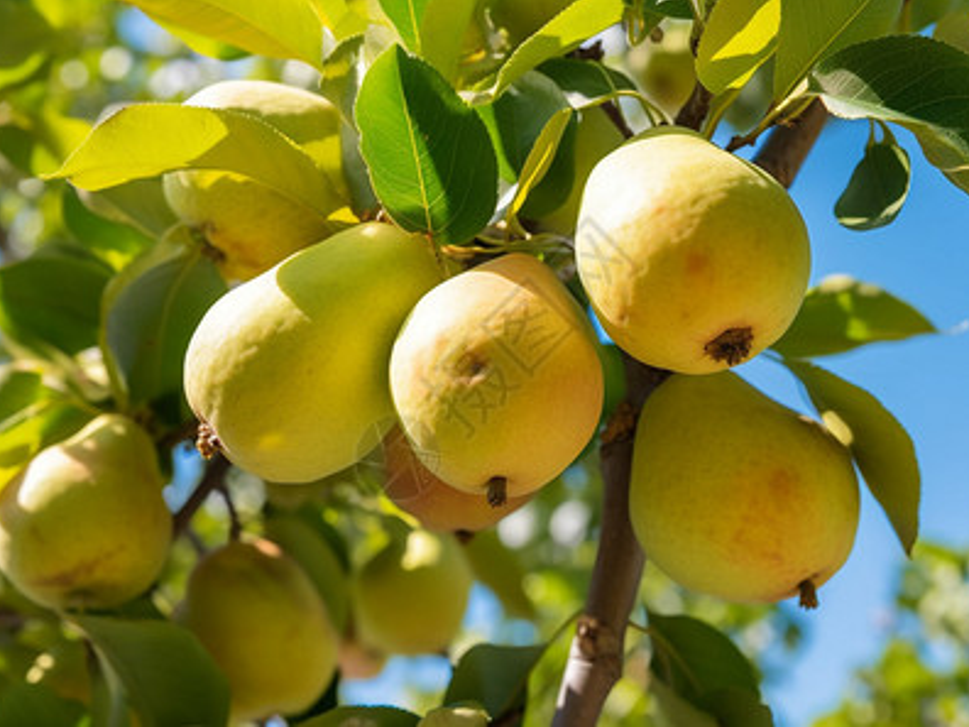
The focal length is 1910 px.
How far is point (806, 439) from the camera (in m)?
0.646
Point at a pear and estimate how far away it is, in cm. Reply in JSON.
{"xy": [307, 353], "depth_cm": 56.1}
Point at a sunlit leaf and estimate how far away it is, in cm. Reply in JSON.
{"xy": [424, 150], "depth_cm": 58.5}
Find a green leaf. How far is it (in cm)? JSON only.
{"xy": [196, 150], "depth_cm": 60.9}
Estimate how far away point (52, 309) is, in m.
0.855
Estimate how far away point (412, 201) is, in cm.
59.2
